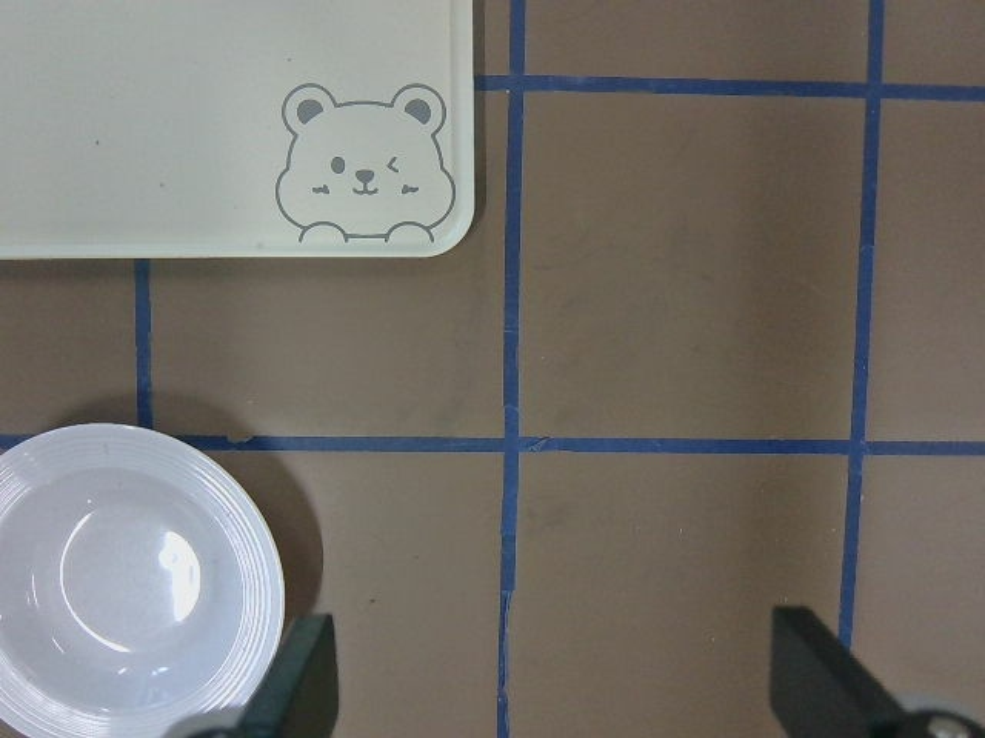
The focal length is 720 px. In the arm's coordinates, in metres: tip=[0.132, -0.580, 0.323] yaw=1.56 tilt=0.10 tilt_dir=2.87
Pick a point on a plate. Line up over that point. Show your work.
Plate: pixel (123, 583)
Spot straight below the gripper: (503, 445)
Gap right in the picture ≈ -0.258 m
Gap up in the picture ≈ -0.087 m
Picture right, in the arm's axes = (cos(yaw), sin(yaw)) = (cos(1.56), sin(1.56)) = (0.011, 1.000)
Picture up, in the arm's axes = (-sin(yaw), cos(yaw)) = (-1.000, 0.011)
Move = gap right * picture right + gap up * picture up = -0.258 * (0.011, 1.000) + (-0.087) * (-1.000, 0.011) = (0.084, -0.259) m
Target = tip + move = (0.132, -0.580) + (0.084, -0.259) = (0.216, -0.839) m
Length of the move = sqrt(0.084^2 + (-0.259)^2) = 0.272 m
Lined up already (within 0.02 m)? 0.272 >= 0.02, so no
